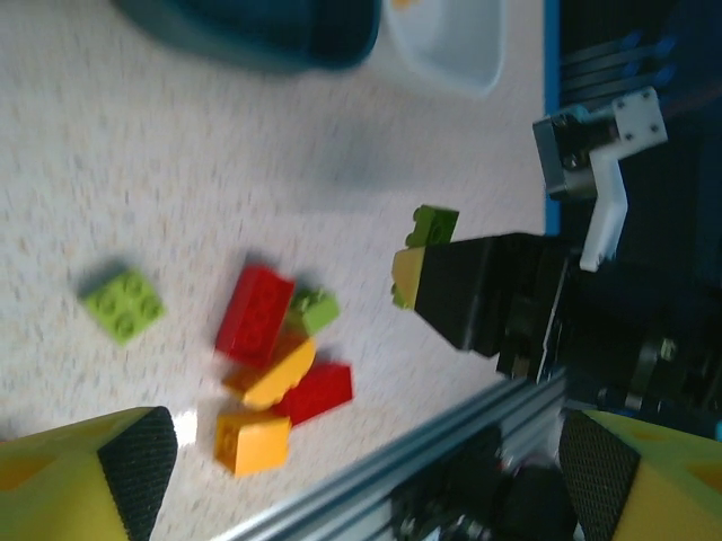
Say the red lego at (260,303) slides left. Does it end up farther from the gripper? Yes or no?
=> Yes.
Would 100 mm of travel straight ahead put the fingertips short of the green brick at (314,309)? Yes or no?
=> Yes.
Compared with the red lego at (260,303), which side is the green lego at (126,304) on in the image, left or right?
=> Left.
If the robot picked up the green lego at (126,304), would it need to carry it left or right to reach the green brick at (314,309)?
=> Right.
Moving the gripper 200 mm ahead, are its fingertips carried past the green lego at (126,304)? Yes or no?
=> Yes.
